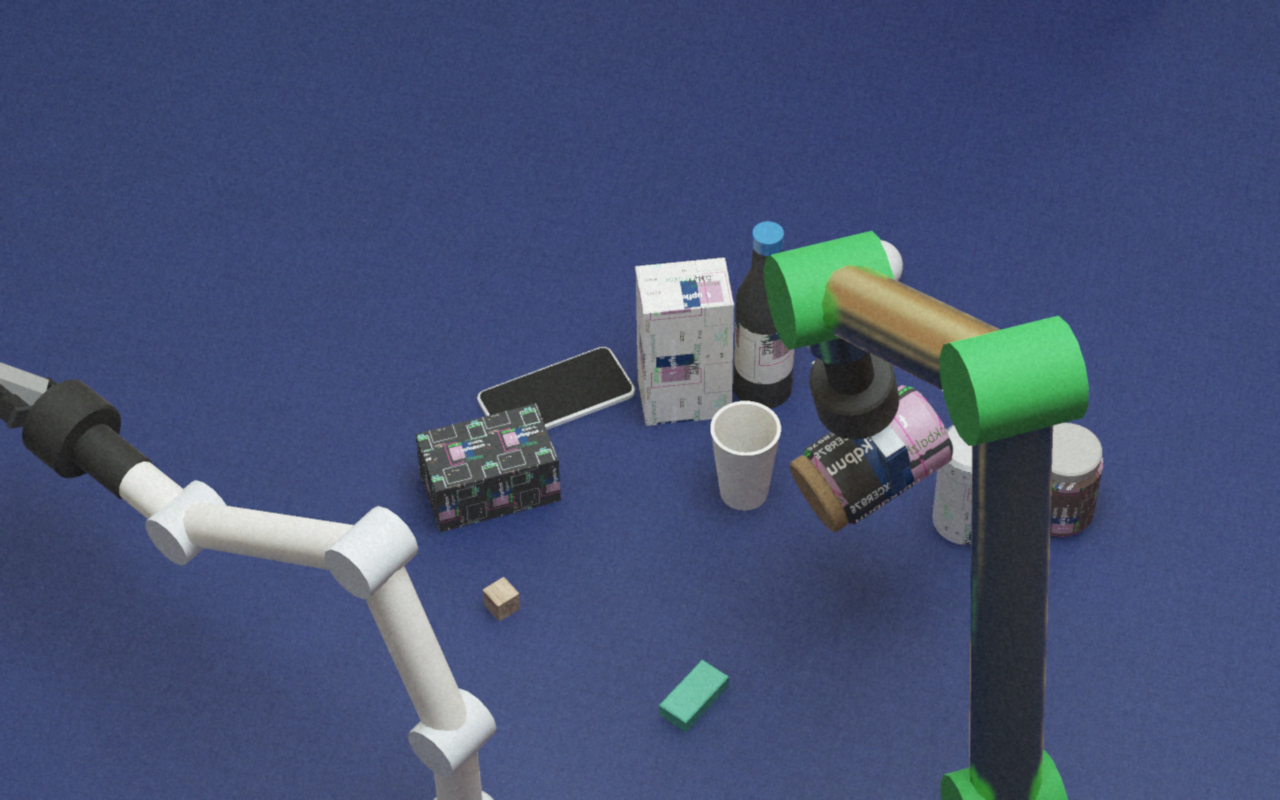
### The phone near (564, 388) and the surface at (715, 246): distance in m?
0.26m

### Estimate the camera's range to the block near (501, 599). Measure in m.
2.65m

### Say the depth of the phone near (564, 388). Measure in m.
2.85m

